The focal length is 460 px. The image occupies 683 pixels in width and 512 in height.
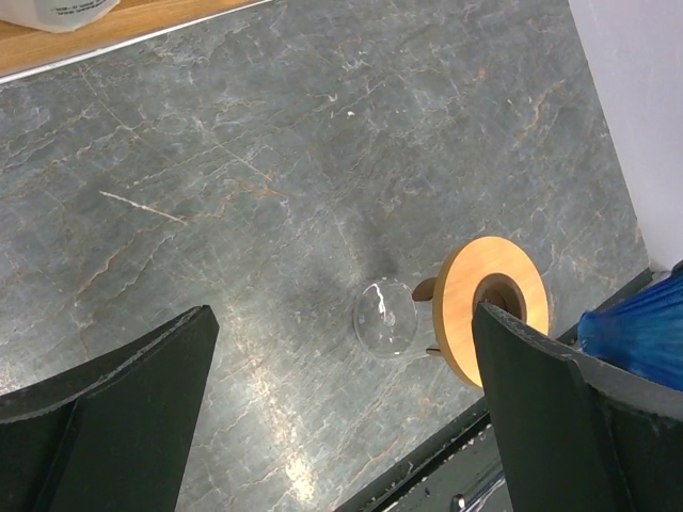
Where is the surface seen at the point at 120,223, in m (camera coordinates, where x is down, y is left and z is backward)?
(-0.025, 0.173, -0.362)

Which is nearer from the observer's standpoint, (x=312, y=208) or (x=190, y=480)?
(x=190, y=480)

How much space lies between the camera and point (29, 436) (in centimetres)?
6.2

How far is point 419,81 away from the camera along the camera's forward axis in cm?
54.6

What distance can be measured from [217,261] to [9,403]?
12.87 inches

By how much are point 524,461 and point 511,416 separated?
11mm

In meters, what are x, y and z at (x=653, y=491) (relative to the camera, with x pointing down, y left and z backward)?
(0.032, -0.043, -0.062)

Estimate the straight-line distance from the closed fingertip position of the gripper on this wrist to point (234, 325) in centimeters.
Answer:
26.8

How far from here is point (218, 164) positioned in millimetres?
408

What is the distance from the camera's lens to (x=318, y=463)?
420mm

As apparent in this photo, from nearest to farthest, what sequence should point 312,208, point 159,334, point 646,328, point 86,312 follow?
point 159,334 < point 646,328 < point 86,312 < point 312,208

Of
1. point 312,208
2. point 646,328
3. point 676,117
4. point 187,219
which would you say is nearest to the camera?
point 646,328

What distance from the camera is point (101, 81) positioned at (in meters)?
0.368

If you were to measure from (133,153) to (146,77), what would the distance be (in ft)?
0.222

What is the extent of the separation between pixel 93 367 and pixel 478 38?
64.8cm

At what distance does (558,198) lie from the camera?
0.658 m

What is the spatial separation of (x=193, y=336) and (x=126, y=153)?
296 millimetres

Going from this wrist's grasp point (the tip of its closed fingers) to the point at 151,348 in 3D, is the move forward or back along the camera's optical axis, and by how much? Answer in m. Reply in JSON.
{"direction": "back", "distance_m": 0.046}

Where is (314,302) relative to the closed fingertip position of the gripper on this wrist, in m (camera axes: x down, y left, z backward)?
(0.025, 0.026, -0.290)

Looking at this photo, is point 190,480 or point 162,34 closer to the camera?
point 190,480

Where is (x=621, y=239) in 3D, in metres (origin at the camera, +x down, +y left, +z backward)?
(-0.027, -0.451, -0.731)

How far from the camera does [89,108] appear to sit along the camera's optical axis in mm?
360

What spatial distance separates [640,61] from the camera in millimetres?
729

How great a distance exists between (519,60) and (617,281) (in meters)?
0.371

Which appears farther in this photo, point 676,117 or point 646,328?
point 676,117

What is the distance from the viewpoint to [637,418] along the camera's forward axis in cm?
6.5

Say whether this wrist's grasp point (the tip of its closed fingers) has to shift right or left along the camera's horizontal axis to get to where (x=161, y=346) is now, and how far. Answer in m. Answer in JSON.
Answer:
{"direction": "left", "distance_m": 0.042}
